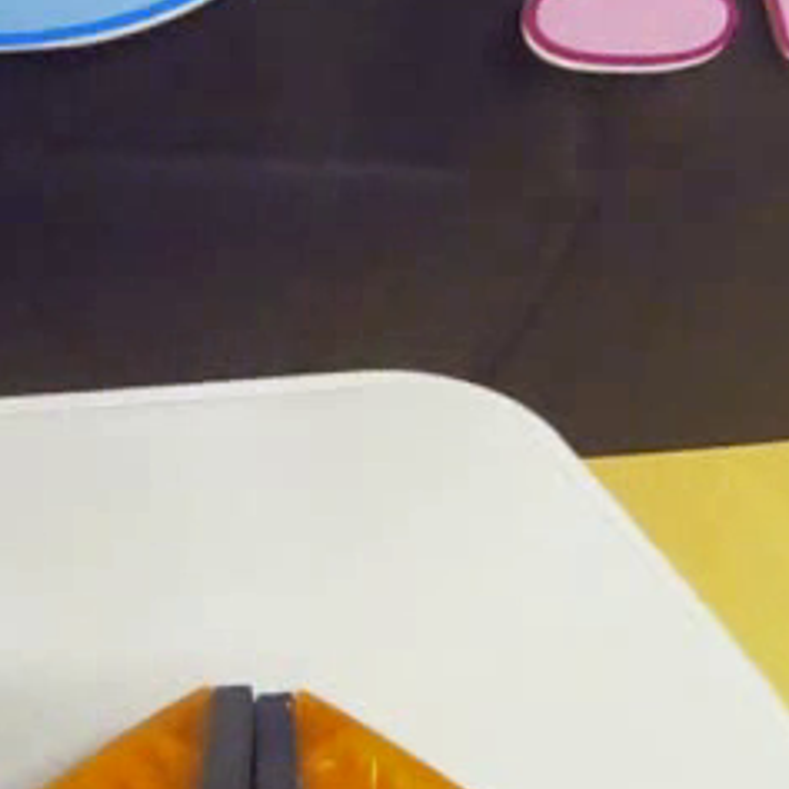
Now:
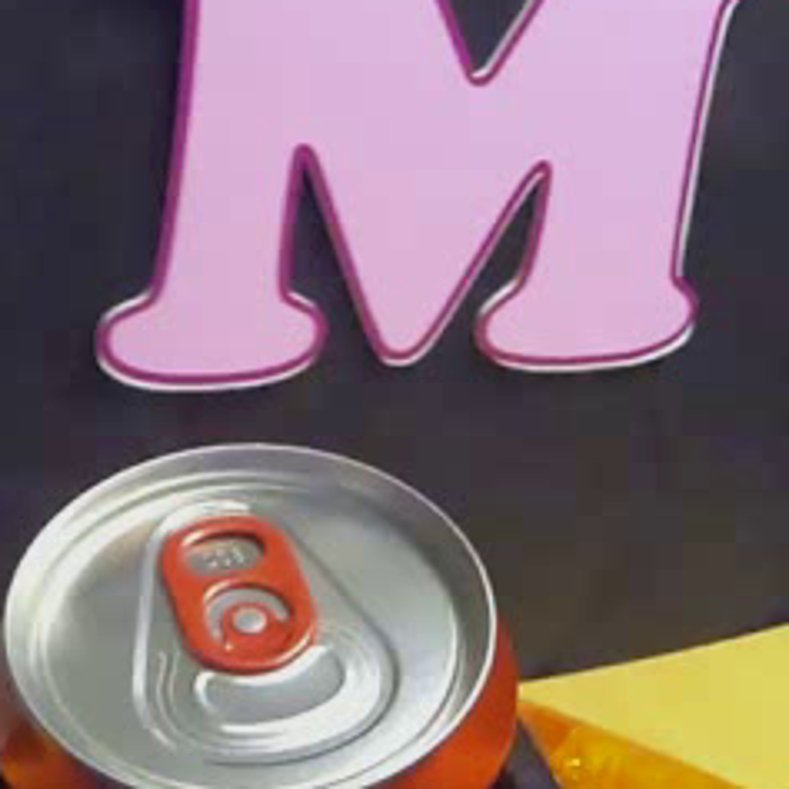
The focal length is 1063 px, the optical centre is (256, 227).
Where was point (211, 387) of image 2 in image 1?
[626, 69]
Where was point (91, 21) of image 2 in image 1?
out of view
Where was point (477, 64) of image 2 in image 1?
out of view
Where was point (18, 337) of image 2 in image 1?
[433, 18]
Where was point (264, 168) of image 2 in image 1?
out of view
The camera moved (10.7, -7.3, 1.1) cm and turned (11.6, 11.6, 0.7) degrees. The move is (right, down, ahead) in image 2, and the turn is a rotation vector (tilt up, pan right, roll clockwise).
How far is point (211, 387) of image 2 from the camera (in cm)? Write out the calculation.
Same point in image 1: (626, 69)
Lens distortion: too large to triangulate
Depth by eye ≈ 55.5 cm
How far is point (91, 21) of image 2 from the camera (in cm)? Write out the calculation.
Same point in image 1: out of view, so can't triangulate
Depth by eye ≈ 47.6 cm
